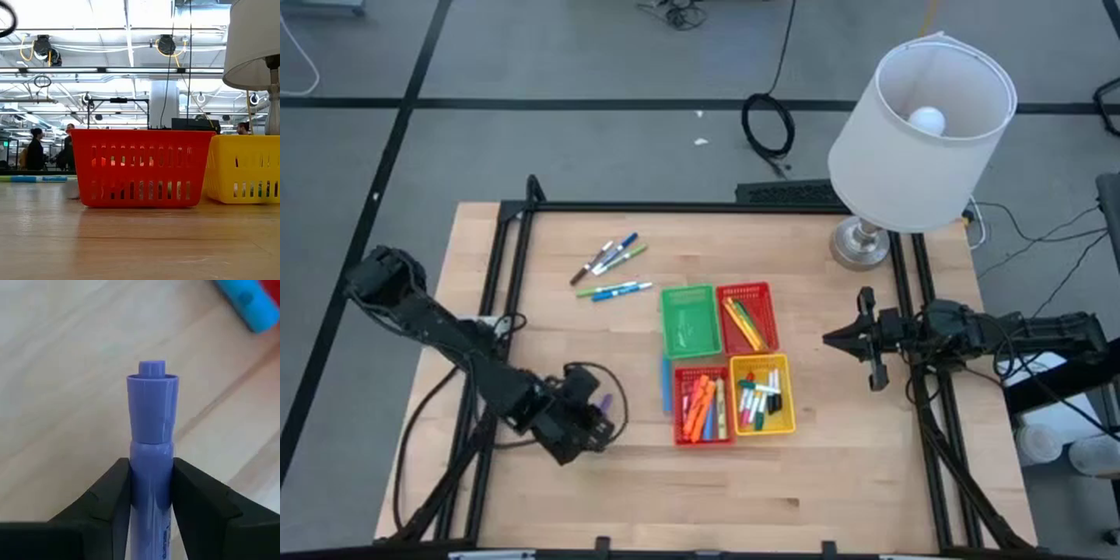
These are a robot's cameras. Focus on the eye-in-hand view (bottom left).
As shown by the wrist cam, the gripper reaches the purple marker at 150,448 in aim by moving up.
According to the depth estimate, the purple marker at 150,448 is 3 in from the camera.
